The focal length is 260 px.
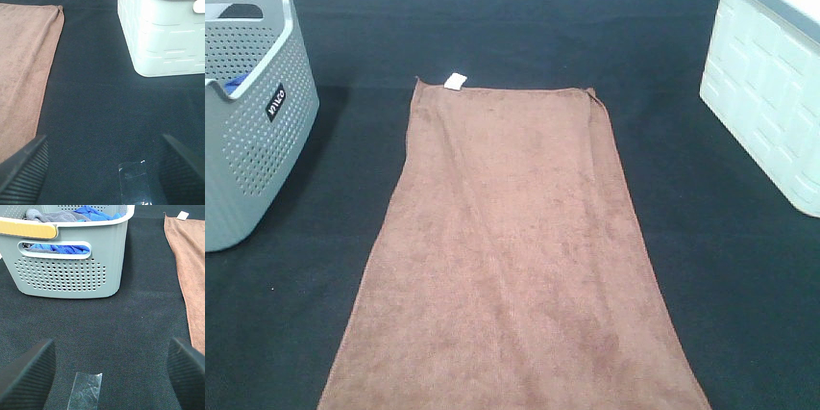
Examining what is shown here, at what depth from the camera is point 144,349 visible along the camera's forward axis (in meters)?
0.385

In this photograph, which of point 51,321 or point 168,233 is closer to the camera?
point 51,321

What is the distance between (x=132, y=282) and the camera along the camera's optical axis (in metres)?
0.487

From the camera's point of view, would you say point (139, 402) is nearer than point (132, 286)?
Yes

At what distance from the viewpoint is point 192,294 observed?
18.37 inches

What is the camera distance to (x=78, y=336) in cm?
40.0

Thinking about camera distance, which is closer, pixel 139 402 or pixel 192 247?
pixel 139 402

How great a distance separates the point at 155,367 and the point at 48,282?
0.683 feet

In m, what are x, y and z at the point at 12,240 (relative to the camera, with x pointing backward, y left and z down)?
(-0.344, 0.117, -0.087)

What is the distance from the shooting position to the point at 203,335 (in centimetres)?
40.2

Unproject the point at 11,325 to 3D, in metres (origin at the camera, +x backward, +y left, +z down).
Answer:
(-0.415, 0.142, 0.028)

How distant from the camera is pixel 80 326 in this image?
41.5 cm

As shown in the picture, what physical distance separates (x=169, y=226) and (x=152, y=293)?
242mm

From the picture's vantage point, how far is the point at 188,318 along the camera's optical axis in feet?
1.400

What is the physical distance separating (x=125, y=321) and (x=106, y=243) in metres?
0.135

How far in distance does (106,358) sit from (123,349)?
31mm

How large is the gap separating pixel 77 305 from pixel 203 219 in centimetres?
41.6

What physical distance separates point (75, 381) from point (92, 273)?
0.518 ft

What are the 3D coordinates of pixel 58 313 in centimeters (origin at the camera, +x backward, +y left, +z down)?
(-43.2, 7.2, 1.0)

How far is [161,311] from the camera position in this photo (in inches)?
17.21

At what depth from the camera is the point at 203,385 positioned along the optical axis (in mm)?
89
